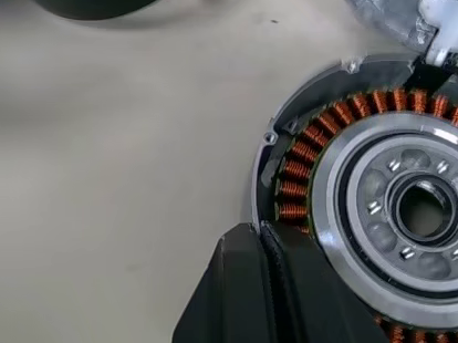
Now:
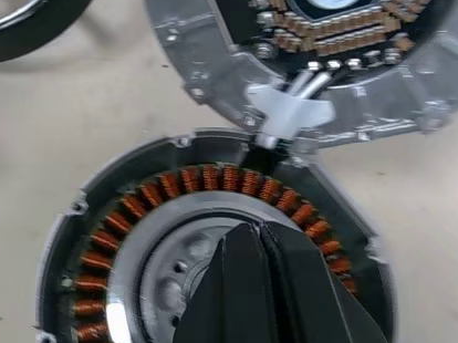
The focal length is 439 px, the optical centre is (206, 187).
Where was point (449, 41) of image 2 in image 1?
out of view
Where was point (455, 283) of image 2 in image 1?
out of view
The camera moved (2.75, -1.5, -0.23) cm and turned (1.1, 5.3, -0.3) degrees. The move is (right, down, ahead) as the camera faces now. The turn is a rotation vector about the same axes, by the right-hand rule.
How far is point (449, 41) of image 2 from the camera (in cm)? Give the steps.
Match in image 1: out of view, so can't triangulate
Depth ~ 10.2 cm
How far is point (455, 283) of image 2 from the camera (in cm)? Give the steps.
Match in image 1: out of view, so can't triangulate
Depth ~ 14.8 cm
